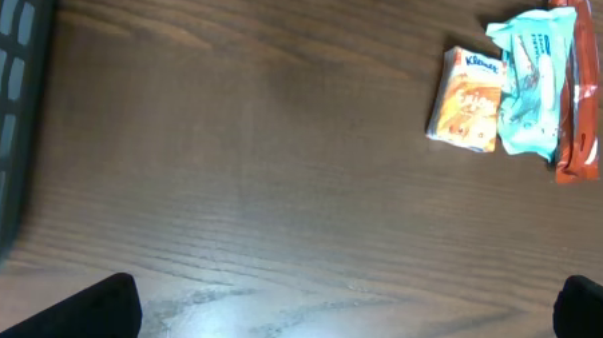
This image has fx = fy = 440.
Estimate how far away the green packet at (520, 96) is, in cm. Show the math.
Physical span: about 11.4 cm
Edge pixels: (512, 154), (533, 11)
Span in the image = sqrt((533 - 512)^2 + (154 - 11)^2) = 145 px
Distance from the camera = focal length * physical span / span in the image = 440 * 11.4 / 145 = 34.6 cm
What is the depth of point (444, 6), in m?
0.370
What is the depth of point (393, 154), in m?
0.357
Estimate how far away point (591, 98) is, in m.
0.349
